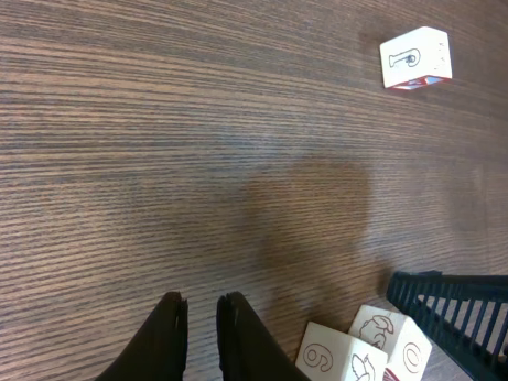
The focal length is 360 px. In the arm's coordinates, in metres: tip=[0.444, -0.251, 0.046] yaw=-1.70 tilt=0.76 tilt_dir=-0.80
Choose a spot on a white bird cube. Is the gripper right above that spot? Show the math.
White bird cube: pixel (417, 63)
Where the gripper would land: (133, 280)
Gap right in the image ~ 0.168 m
Gap up in the image ~ 0.123 m
Image right, in the arm's axes = (cos(yaw), sin(yaw)) = (cos(-1.70), sin(-1.70)) = (-0.129, -0.992)
Image up, in the arm's axes = (-sin(yaw), cos(yaw)) = (0.992, -0.129)
Move = gap right * image right + gap up * image up = 0.168 * (-0.129, -0.992) + 0.123 * (0.992, -0.129) = (0.100, -0.183) m
Goal = tip + move = (0.444, -0.251) + (0.100, -0.183) = (0.544, -0.434) m
Length of the move = sqrt(0.100**2 + (-0.183)**2) = 0.209 m
Lined up (within 0.02 m)? 0.209 >= 0.02, so no
